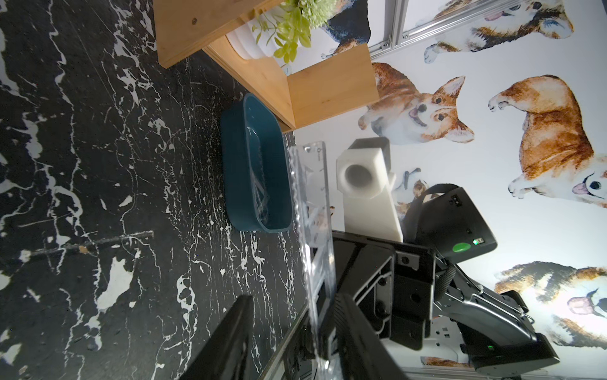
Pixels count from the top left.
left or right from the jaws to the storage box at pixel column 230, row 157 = left
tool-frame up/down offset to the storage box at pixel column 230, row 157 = down: 3.4 centimeters
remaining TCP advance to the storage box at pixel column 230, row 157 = 28.0 centimeters
